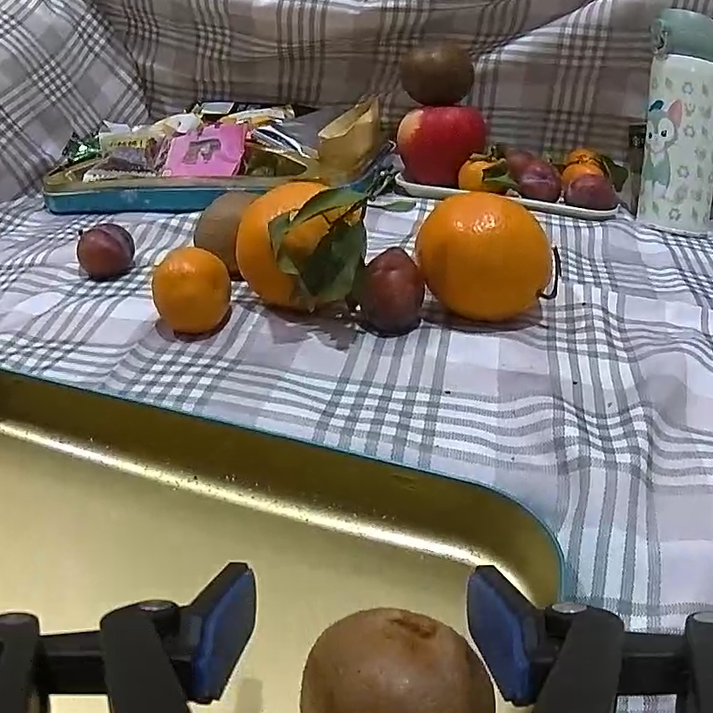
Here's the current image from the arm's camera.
The big orange located at (482, 251) is the target. Which way does the cartoon bottle have to move in the image to reach it, right or left?
Answer: Left.
Which way across the photo must the cartoon bottle be dragged so that it reaches the kiwi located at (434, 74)? Answer right or left.
Answer: Left.
The gripper's maximum opening is 2.8 centimetres. Is the big orange located at (482, 251) too wide to go between the fingers? Return a boolean.
Answer: True
The big orange located at (482, 251) stays put; to reach it, must the kiwi move farther from the camera or closer to it?
Answer: Closer.
Image question: is the cartoon bottle up or down from the big orange located at (482, 251)?
Answer: Up.
Is the kiwi down or up from the big orange located at (482, 251) as it appears in the image?
Answer: Up.
